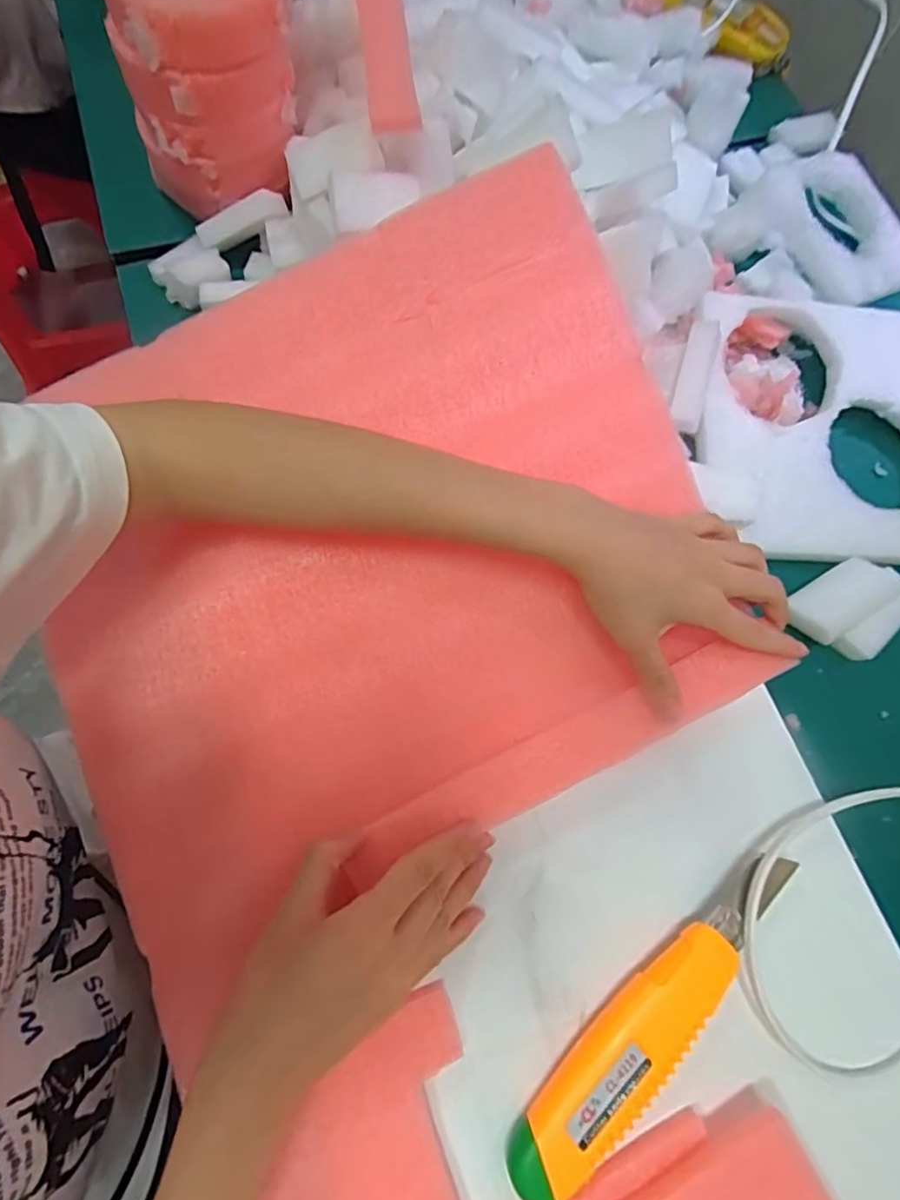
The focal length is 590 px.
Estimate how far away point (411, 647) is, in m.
0.301
